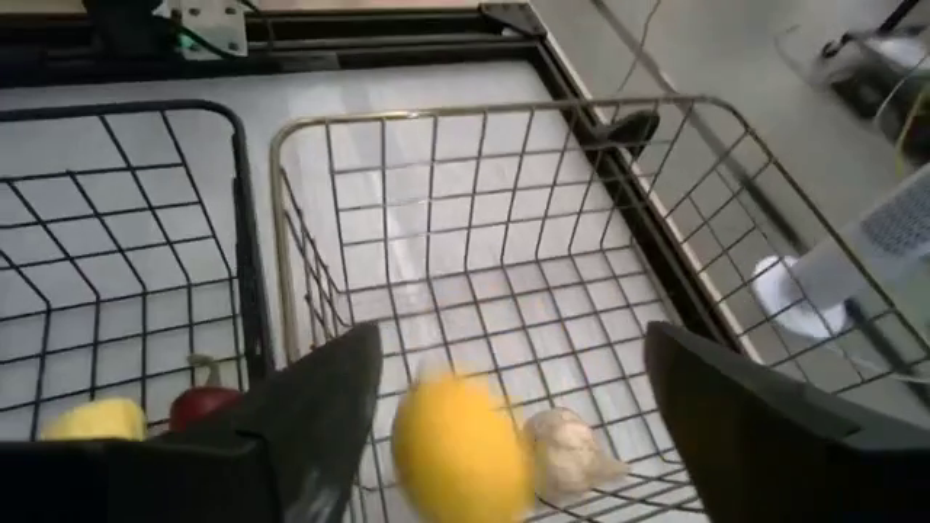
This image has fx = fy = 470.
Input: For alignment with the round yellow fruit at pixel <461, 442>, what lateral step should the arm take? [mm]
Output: 13 mm to the left, approximately.
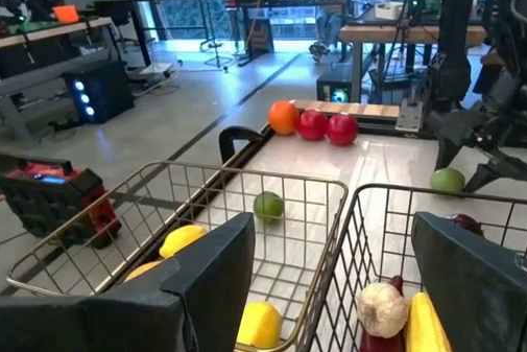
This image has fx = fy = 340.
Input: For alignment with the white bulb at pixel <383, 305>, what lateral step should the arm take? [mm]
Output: 64 mm to the right, approximately.
